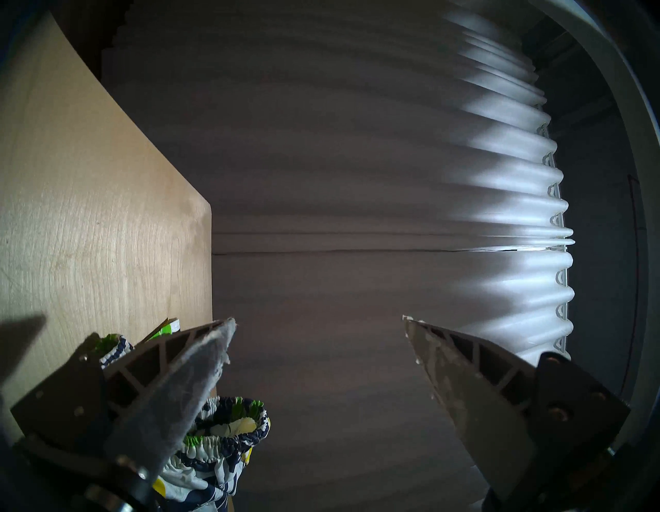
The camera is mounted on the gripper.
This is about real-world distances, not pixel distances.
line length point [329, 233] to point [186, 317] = 78.0 centimetres
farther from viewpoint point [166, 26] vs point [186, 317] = point [166, 26]
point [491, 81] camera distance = 135.8 centimetres
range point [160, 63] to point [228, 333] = 138.6 centimetres
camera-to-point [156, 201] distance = 26.0 centimetres
